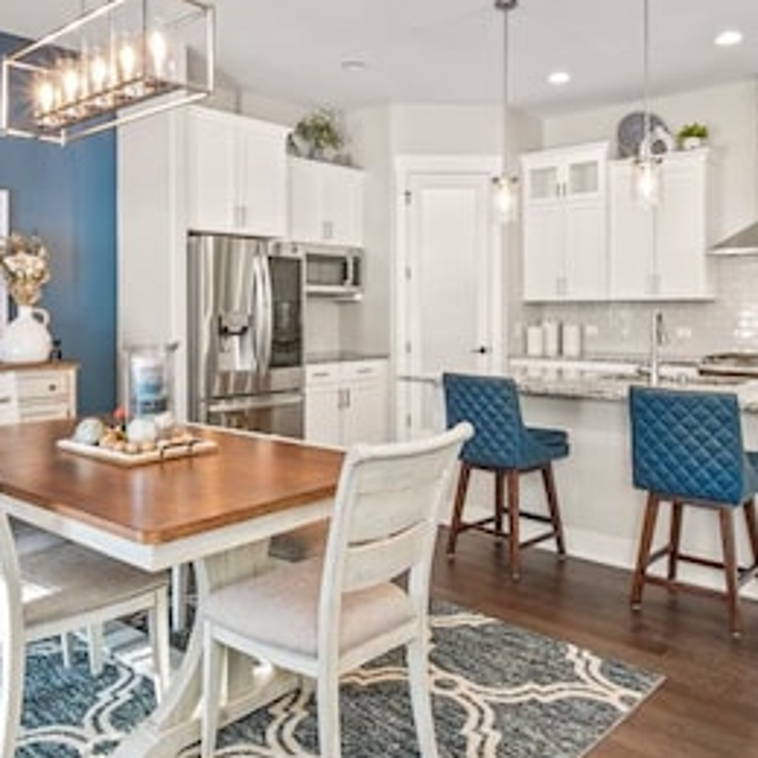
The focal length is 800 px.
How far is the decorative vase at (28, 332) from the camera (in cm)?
441.0
